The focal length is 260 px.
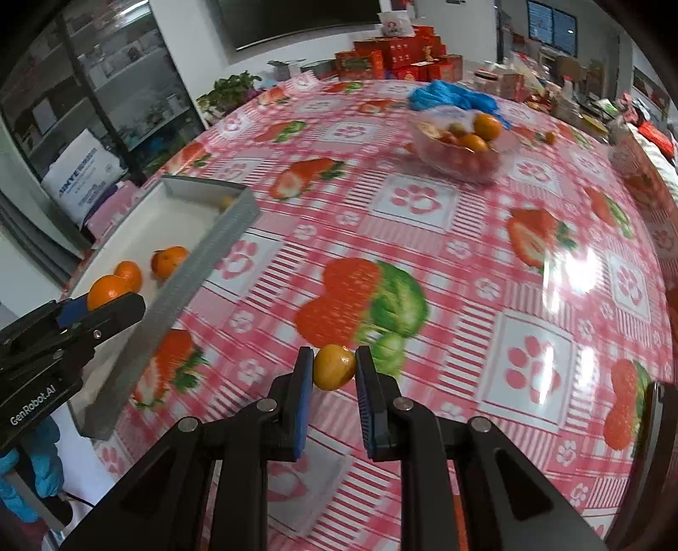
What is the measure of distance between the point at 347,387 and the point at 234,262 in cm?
14.8

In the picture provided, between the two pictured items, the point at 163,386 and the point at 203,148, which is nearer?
the point at 163,386

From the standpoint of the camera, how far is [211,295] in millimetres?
208

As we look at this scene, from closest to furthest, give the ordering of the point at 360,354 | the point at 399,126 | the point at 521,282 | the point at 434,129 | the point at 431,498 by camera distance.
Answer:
the point at 431,498 < the point at 360,354 < the point at 521,282 < the point at 434,129 < the point at 399,126

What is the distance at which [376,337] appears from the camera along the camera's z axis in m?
0.162

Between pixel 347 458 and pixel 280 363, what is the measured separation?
0.075 meters

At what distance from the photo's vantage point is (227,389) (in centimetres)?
16.1

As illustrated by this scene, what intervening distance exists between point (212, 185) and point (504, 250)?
29.7cm

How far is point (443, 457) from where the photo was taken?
4.9 centimetres

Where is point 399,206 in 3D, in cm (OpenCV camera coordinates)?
(6.1, -7.5, 22.0)

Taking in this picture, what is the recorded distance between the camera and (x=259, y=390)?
15.8 cm

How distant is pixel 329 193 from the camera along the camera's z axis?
24.7cm

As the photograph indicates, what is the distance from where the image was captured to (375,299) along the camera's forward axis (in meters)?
0.177

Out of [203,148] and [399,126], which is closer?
[399,126]

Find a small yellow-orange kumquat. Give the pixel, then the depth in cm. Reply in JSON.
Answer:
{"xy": [335, 367], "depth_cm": 10.4}

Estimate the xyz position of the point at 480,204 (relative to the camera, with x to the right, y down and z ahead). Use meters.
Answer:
(0.138, -0.080, 0.206)

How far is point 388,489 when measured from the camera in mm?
111

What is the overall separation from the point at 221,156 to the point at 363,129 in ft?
0.761
